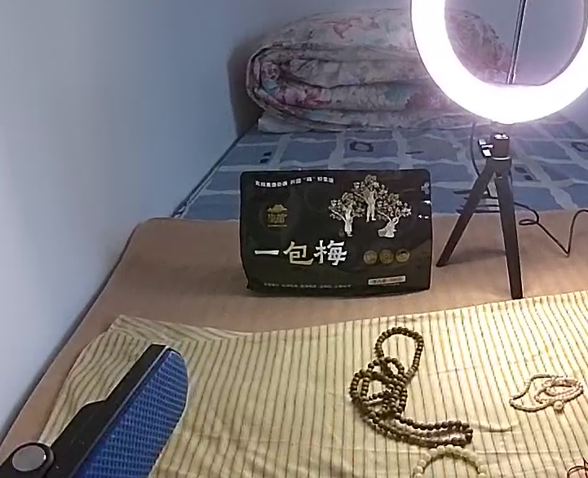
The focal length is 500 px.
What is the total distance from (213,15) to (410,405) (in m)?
1.032

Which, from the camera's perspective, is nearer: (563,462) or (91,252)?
(563,462)

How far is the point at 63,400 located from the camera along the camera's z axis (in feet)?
1.551

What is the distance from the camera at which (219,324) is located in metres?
0.590

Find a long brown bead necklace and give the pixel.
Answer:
(398, 389)

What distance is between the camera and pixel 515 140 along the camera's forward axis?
1208 millimetres

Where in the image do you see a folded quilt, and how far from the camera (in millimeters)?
(341, 71), 1292 millimeters

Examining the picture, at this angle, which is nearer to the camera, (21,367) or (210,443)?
(210,443)

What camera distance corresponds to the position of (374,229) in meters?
0.603

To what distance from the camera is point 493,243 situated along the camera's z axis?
27.85 inches

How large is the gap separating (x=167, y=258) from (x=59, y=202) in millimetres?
200

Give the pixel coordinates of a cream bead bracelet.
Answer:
(448, 476)

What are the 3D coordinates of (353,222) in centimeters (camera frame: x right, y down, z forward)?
(7.2, -2.0, 60.5)

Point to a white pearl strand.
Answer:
(549, 393)

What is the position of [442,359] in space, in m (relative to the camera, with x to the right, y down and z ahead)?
(0.150, 0.126, 0.494)

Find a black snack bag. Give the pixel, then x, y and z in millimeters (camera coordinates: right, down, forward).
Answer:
(338, 232), at (54, -8, 607)

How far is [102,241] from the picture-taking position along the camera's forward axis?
27.66 inches

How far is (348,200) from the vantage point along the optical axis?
60.5 centimetres

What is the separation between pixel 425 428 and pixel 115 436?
1.234ft

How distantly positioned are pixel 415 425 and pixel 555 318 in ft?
0.771

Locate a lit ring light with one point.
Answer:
(514, 10)

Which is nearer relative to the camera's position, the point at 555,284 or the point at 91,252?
the point at 555,284

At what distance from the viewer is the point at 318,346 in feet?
1.760
